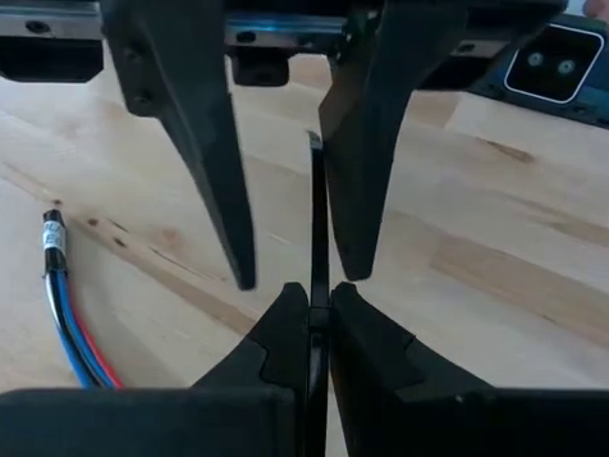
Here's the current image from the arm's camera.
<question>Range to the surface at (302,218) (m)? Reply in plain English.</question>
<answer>From the lens, the surface at (302,218) is about 0.206 m away.</answer>
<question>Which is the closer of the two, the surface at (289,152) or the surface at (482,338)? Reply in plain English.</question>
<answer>Looking at the surface at (289,152) and the surface at (482,338), the camera sits closer to the surface at (482,338).</answer>
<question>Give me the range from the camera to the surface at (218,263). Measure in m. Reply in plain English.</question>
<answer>The estimated depth of the surface at (218,263) from the camera is 0.185 m.</answer>
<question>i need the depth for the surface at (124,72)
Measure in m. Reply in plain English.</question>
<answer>Seen from the camera, the surface at (124,72) lies at a depth of 0.121 m.</answer>
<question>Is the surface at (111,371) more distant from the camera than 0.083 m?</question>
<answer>yes</answer>
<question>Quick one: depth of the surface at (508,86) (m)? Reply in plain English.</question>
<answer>Seen from the camera, the surface at (508,86) lies at a depth of 0.280 m.</answer>
